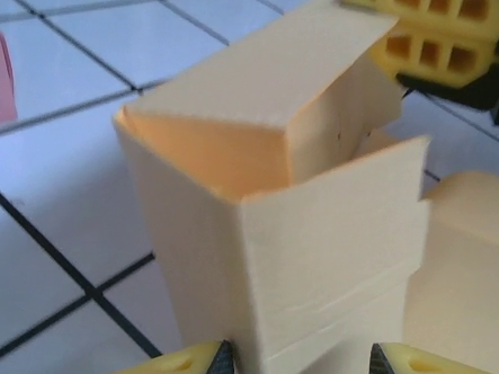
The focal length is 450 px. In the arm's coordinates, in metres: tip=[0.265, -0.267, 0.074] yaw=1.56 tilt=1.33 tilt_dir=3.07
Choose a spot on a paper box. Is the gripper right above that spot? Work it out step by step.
Paper box: at (298, 233)
Where the gripper would land: (301, 363)
Error right in the picture ≈ -0.010 m
Error up in the picture ≈ 0.005 m
Picture right, in the arm's axes = (cos(yaw), sin(yaw)) = (cos(1.56), sin(1.56)) = (0.011, 1.000)
Picture up, in the arm's axes = (-sin(yaw), cos(yaw)) = (-1.000, 0.011)
Move = error right × picture right + error up × picture up = -0.010 × (0.011, 1.000) + 0.005 × (-1.000, 0.011) = (-0.005, -0.010) m
Target = tip + move = (0.265, -0.267) + (-0.005, -0.010) = (0.260, -0.277) m
Distance to move = √((-0.005)² + (-0.010)²) = 0.011 m
Lined up (within 0.02 m)? 0.011 < 0.02, so yes
